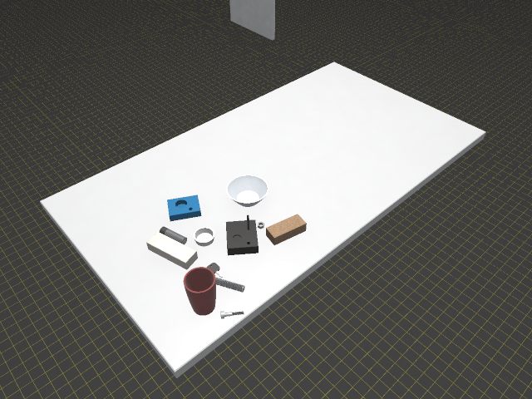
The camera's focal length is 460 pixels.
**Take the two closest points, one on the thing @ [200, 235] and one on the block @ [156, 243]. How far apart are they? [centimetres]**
3

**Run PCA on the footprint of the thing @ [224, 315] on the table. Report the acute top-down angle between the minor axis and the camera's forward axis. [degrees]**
7

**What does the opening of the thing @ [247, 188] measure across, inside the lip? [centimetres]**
10

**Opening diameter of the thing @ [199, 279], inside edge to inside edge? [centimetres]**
6

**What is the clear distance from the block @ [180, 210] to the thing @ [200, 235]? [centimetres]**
6

